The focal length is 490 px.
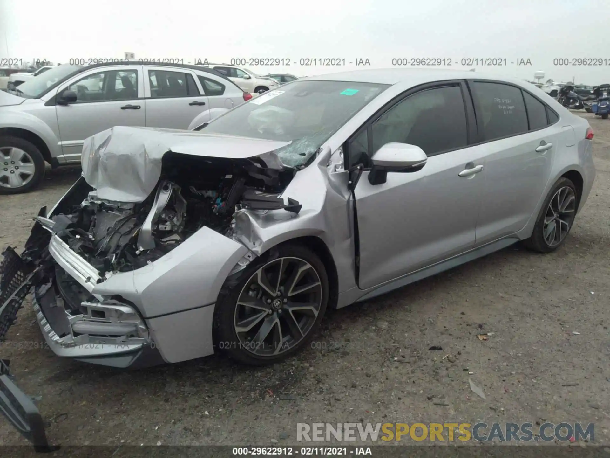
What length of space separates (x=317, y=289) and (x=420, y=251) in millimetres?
864

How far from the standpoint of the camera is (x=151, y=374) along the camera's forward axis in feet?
8.76

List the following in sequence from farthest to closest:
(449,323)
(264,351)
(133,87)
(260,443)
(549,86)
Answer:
1. (549,86)
2. (133,87)
3. (449,323)
4. (264,351)
5. (260,443)

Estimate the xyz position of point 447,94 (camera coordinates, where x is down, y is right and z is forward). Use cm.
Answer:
(-96, 101, 346)

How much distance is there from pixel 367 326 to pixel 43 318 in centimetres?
192

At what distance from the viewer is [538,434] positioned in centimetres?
234

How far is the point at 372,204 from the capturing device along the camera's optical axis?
288cm

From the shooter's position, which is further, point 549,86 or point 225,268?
point 549,86

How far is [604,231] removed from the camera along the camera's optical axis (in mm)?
5219

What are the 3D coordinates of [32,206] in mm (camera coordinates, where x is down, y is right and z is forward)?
(-269, -3225, 5746)

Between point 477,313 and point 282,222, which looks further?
point 477,313

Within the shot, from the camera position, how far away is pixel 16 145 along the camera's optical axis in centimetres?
619

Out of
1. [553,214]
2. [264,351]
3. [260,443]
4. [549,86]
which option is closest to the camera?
[260,443]

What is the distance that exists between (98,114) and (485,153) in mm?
5311

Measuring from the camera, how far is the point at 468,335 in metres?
3.15

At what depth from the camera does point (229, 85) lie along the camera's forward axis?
7.89 meters

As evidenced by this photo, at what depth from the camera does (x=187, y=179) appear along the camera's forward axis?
2.82 m

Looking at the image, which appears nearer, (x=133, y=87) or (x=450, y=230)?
(x=450, y=230)

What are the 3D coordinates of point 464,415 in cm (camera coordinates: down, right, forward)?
(94, 80, 244)

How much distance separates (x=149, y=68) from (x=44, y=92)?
1.47m

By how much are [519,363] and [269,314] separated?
1.52 meters

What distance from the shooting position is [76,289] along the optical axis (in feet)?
8.76

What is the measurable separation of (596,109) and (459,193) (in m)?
18.9
